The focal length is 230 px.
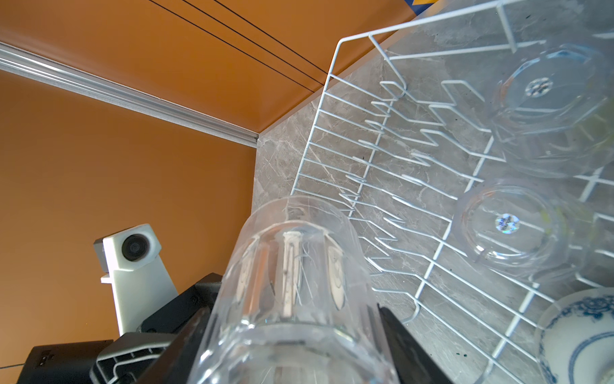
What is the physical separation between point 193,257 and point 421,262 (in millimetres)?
640

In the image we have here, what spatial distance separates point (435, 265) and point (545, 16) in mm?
288

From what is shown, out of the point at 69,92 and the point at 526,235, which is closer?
the point at 526,235

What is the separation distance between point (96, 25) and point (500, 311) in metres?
0.781

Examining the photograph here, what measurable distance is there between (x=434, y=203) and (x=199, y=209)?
0.660 meters

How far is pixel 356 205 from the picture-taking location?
42.5cm

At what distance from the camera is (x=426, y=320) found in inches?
12.01

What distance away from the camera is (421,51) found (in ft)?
1.218

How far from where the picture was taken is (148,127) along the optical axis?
25.89 inches

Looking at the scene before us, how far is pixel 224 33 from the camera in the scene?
0.448 m

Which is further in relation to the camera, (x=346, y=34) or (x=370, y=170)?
(x=346, y=34)

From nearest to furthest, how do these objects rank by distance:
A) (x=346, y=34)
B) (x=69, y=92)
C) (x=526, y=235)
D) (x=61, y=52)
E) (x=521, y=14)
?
(x=526, y=235)
(x=521, y=14)
(x=346, y=34)
(x=61, y=52)
(x=69, y=92)

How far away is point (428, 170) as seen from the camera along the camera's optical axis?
0.334 m

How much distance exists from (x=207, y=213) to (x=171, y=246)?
13.8 cm

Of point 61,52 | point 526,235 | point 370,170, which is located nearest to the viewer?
point 526,235

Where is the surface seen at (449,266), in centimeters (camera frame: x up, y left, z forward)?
(-8.6, -17.6, 29.5)

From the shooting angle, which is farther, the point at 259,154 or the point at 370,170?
the point at 259,154

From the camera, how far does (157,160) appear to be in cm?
66.4

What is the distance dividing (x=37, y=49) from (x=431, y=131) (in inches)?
33.25

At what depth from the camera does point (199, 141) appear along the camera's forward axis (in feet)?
2.453

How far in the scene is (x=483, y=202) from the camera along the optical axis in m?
0.185

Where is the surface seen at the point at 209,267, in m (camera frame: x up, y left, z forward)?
(-0.227, 0.317, 0.719)

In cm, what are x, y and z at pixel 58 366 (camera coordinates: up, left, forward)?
(-13.8, 21.0, 18.2)
